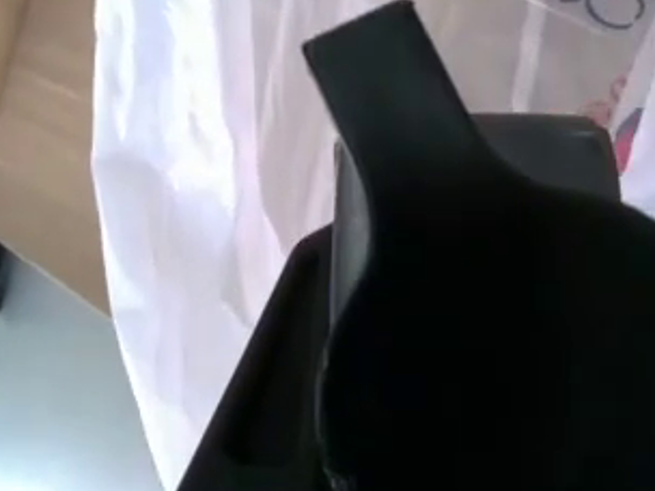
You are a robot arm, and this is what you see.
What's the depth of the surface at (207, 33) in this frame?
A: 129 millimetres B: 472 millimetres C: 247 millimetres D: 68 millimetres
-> C
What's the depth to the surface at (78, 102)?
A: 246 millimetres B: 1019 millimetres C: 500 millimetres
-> C
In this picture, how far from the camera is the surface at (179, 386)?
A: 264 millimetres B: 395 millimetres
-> A
